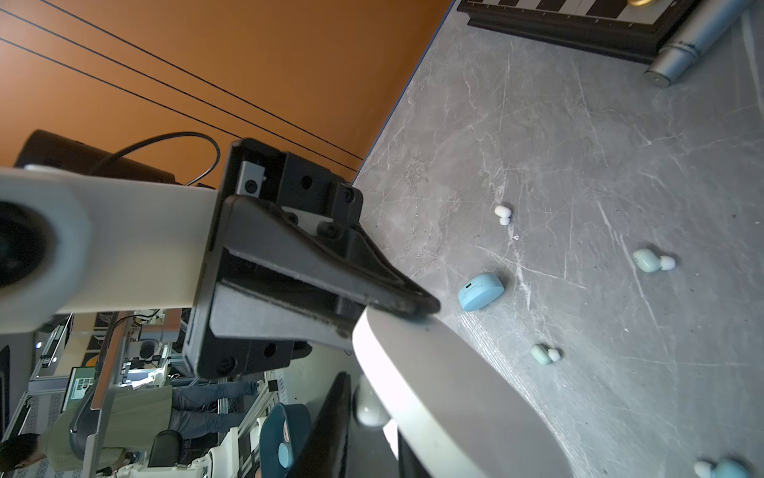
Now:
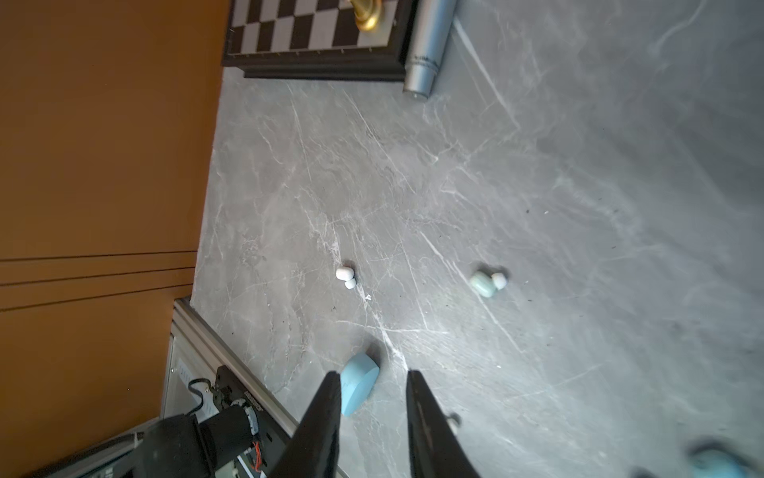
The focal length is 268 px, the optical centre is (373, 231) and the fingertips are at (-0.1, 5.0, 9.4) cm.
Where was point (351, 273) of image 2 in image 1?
[508, 213]
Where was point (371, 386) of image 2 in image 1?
[489, 302]
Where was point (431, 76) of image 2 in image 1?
[687, 64]
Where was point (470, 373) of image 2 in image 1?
[592, 325]
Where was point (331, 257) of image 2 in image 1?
[493, 196]
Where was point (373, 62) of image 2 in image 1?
[624, 37]
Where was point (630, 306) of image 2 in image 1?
out of view
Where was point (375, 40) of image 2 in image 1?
[641, 17]
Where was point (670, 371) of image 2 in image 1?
out of view
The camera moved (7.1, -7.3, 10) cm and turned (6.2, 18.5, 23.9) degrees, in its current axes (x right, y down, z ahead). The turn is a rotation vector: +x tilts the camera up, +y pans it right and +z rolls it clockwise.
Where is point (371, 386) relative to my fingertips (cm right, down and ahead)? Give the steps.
Same point in image 1: (489, 302)
Lens distortion: small
Without the rotation = (489, 302) rotated by (-6.2, -18.5, -23.9) degrees = (422, 292)
Disparity in y = 292 - 386 = -94 px
Pixels from centre = 292 - 231 = 61 px
Depth = (focal length * move down - pixels from centre * move ahead) / disparity = (268 * (-7.3) - 61 * 10) / (-94) = (-1956.4 - 610) / (-94) = -2566.4 / (-94) = 27.3 cm
Right of the camera ~ -0.2 cm
Down from the camera ~ 14.8 cm
Offset = (right, down, depth) - fingertips = (-0.2, 14.8, 27.3) - (-0.1, 5.0, 9.4) = (-0.1, 9.8, 17.9) cm
Between the fingers? no
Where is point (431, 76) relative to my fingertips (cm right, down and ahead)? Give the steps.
Same point in image 1: (687, 64)
Lens distortion: small, but non-square pixels can throw off triangulation
Depth by eye ~ 23.8 cm
Right of the camera ~ 5.2 cm
Down from the camera ~ -12.9 cm
Offset = (right, down, depth) - fingertips = (5.2, -12.9, 23.8) - (-0.1, 5.0, 9.4) = (5.3, -17.9, 14.4) cm
Between the fingers? no
